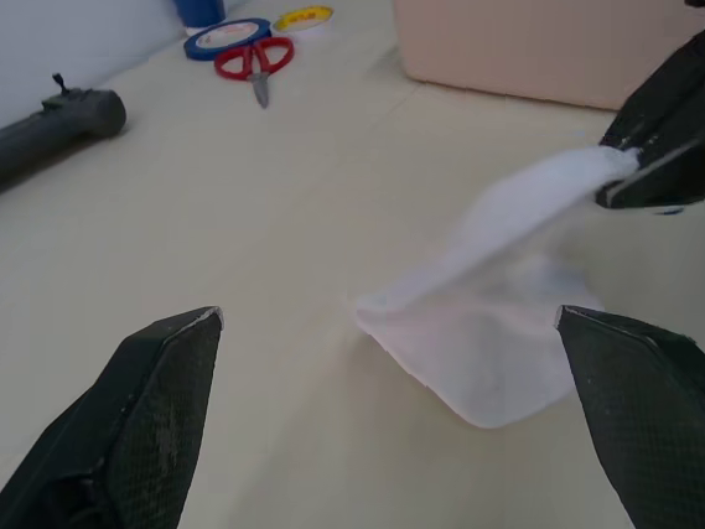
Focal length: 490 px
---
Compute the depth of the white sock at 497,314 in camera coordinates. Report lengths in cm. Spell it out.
twenty-two centimetres
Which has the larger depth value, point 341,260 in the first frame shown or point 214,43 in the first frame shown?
point 214,43 in the first frame shown
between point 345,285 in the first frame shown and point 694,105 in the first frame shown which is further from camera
point 345,285 in the first frame shown
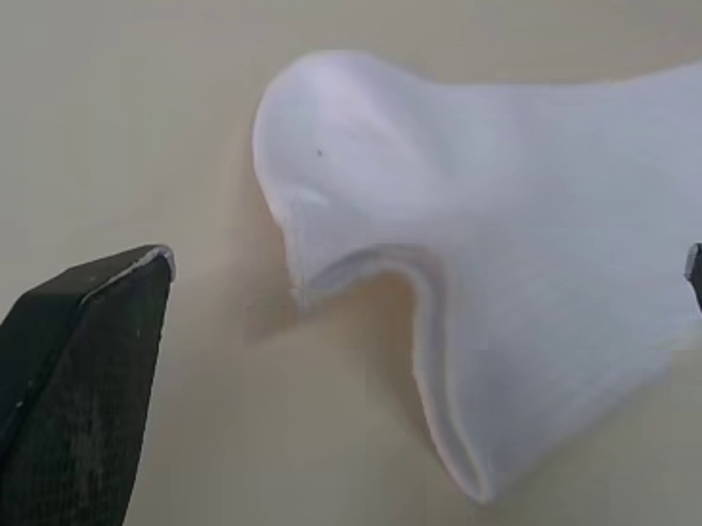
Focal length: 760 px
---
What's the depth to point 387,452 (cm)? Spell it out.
fourteen centimetres
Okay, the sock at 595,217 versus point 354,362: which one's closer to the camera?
point 354,362
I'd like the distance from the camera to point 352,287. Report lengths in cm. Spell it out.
fifteen centimetres
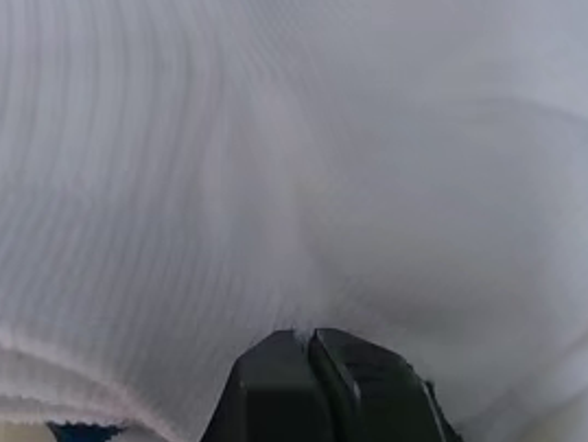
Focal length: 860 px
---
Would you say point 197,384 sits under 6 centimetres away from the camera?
no
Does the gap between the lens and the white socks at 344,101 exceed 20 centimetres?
no
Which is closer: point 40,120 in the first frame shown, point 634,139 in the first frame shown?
point 634,139 in the first frame shown
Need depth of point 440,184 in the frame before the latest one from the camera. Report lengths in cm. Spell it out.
eighteen centimetres
